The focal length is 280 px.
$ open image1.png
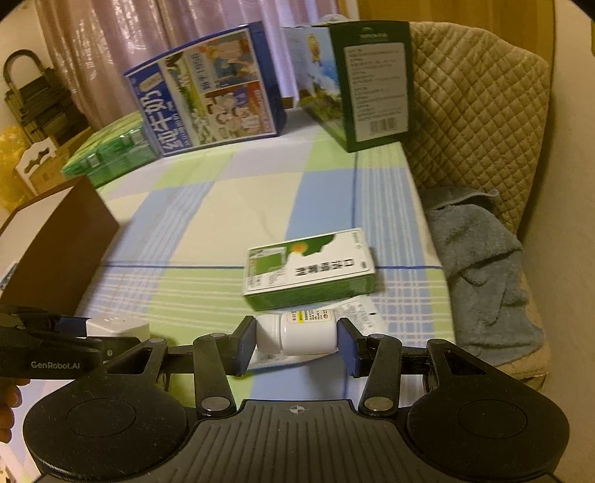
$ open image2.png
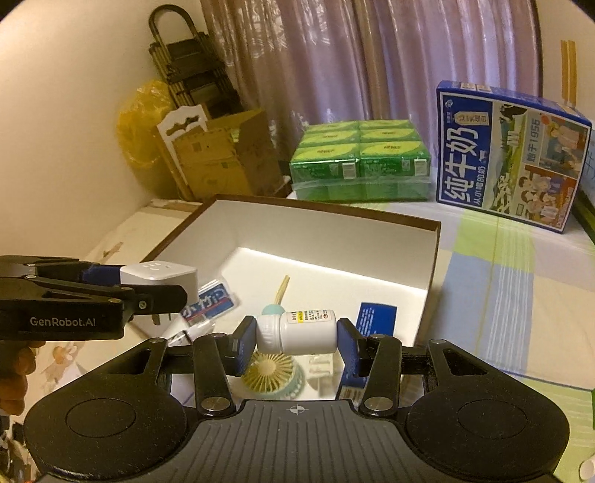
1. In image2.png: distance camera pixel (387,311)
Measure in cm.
26.9
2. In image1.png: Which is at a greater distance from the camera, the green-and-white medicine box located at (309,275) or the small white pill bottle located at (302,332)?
green-and-white medicine box
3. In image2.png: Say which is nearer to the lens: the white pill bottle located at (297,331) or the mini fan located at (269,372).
white pill bottle
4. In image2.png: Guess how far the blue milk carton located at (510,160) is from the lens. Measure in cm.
34.0
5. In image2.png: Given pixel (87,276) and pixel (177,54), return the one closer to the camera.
pixel (87,276)
